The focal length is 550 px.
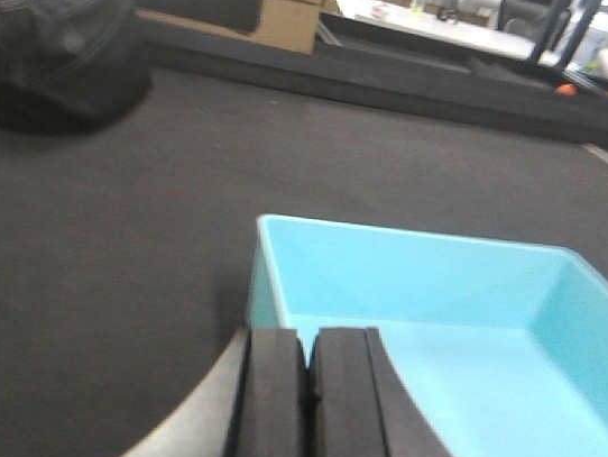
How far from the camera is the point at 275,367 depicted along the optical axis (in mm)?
98

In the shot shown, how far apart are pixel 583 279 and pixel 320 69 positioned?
66.9 cm

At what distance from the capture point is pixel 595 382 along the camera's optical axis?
0.503 m

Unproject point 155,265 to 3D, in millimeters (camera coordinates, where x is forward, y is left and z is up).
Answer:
(526, 140, -35)

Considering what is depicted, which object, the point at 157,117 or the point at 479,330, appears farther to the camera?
the point at 157,117

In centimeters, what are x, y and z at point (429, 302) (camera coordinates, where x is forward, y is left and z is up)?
(54.6, -12.2, -7.2)

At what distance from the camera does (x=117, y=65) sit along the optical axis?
73.8cm

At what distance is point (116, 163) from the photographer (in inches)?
26.25

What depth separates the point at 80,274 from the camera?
19.31 inches

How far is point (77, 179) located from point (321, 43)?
74.9 centimetres

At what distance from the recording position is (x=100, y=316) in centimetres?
45.4

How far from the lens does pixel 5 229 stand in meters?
0.516

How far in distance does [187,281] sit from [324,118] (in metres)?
0.556

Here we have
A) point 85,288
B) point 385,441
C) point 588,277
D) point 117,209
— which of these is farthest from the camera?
point 117,209

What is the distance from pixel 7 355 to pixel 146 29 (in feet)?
2.282

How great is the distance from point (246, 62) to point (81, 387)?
2.466 feet

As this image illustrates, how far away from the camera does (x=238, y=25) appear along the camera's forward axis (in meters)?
0.997

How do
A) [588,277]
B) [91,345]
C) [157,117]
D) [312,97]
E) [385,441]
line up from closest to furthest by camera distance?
[385,441], [91,345], [588,277], [157,117], [312,97]

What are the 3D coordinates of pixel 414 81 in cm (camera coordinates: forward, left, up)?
(110.5, -22.1, 29.4)

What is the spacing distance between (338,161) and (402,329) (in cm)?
36.9

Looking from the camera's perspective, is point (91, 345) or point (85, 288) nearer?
point (91, 345)

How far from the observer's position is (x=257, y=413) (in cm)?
9.0

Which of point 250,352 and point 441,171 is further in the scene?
point 441,171
